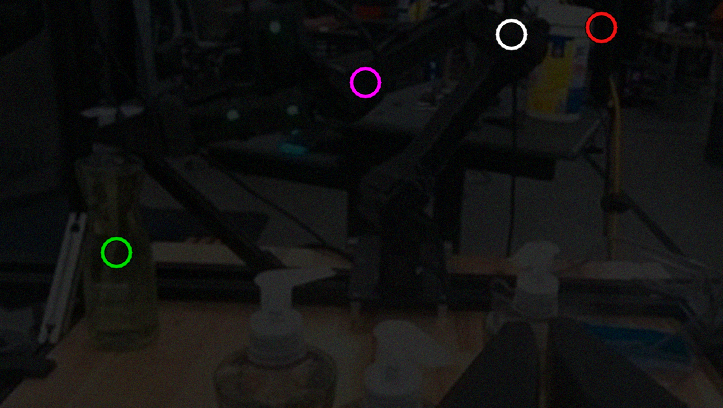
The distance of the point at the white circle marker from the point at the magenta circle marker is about 19.9 centimeters.
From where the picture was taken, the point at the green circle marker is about 75.8 centimeters away.
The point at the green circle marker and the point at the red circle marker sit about 110.5 centimeters from each other.
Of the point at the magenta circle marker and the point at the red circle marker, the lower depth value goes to the point at the magenta circle marker.
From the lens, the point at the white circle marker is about 83.0 centimeters away.
